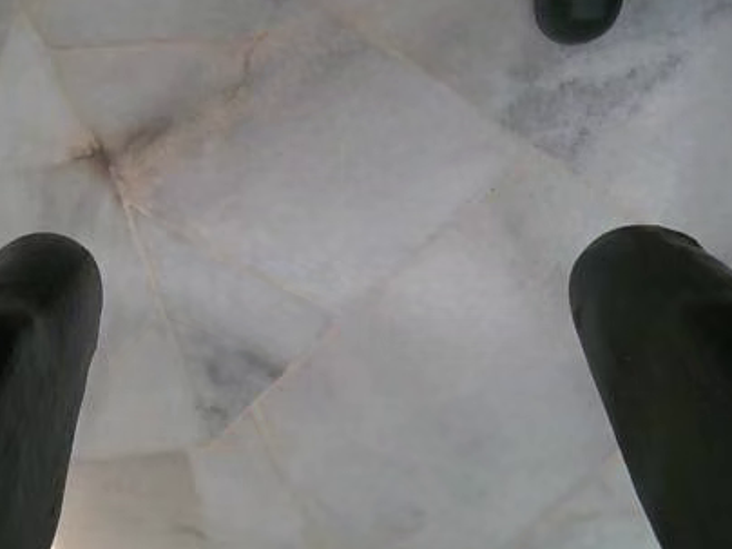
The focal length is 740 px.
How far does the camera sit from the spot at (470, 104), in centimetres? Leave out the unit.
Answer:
58.8
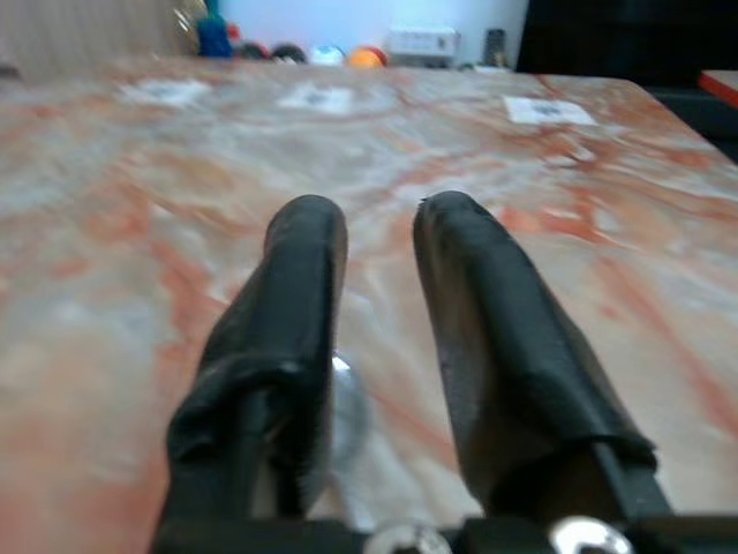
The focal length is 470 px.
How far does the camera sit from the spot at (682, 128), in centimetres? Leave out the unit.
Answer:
56.4
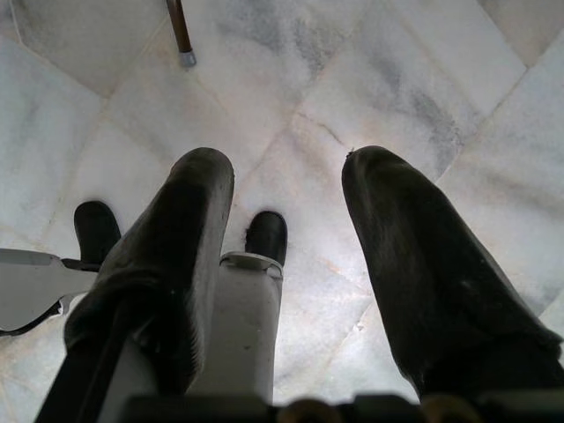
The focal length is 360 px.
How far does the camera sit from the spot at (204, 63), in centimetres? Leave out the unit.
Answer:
61.9
